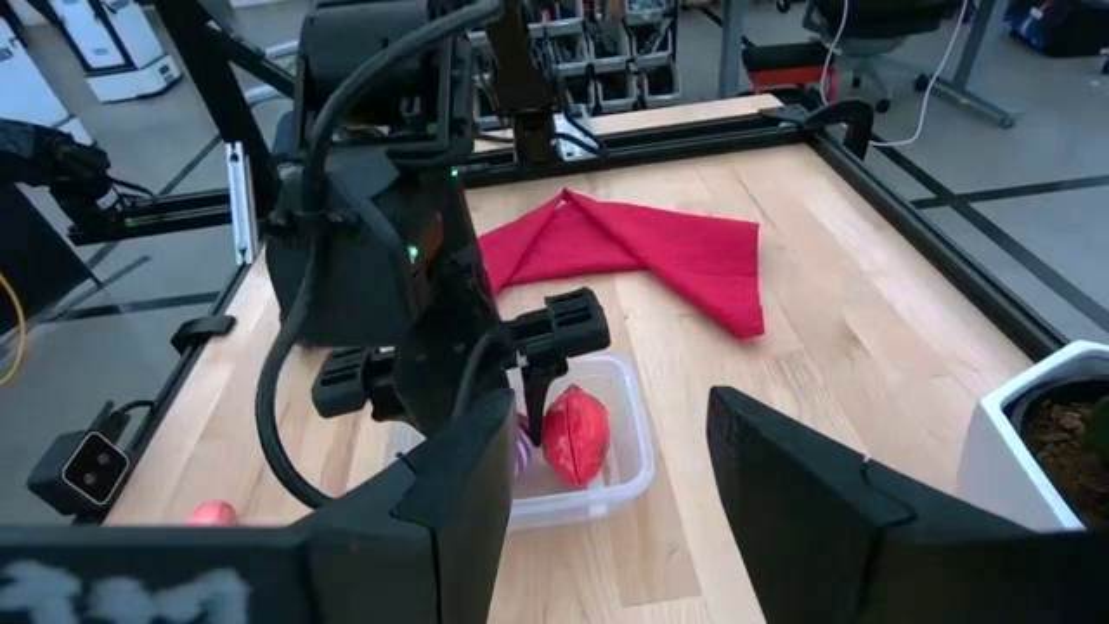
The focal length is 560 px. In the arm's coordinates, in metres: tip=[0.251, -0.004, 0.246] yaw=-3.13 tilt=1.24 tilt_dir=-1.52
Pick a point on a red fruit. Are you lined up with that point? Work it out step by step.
Red fruit: at (576, 418)
Spot straight below the gripper: below the image
Offset right in the image ≈ -0.024 m
Offset up in the image ≈ 0.176 m
Image right, in the arm's axes = (cos(yaw), sin(yaw)) = (cos(-3.13), sin(-3.13)) = (-1.000, -0.012)
Image up, in the arm's axes = (-sin(yaw), cos(yaw)) = (0.012, -1.000)
Move = offset right × image right + offset up × image up = -0.024 × (-1.000, -0.012) + 0.176 × (0.012, -1.000) = (0.026, -0.176) m
Target = tip + move = (0.251, -0.004) + (0.026, -0.176) = (0.277, -0.180) m
Distance to move = √(0.026² + (-0.176)²) = 0.178 m
Lined up (within 0.02 m)? 0.178 ≥ 0.02, so no
